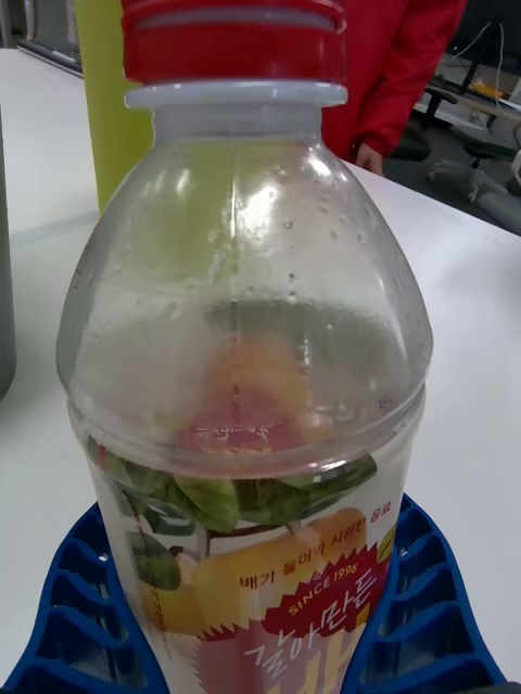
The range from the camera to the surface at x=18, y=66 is 77.8 centimeters.
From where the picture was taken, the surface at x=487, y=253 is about 62.0 centimeters away.
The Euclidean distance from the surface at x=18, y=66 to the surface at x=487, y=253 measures 87.9 centimeters.
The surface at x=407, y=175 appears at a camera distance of 341.4 centimeters.
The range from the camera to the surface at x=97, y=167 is 36.2 centimeters.
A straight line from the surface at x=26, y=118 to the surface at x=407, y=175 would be 337.0 centimeters long.
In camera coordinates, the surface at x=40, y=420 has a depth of 26.1 centimeters.
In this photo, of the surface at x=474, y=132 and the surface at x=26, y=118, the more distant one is the surface at x=474, y=132.
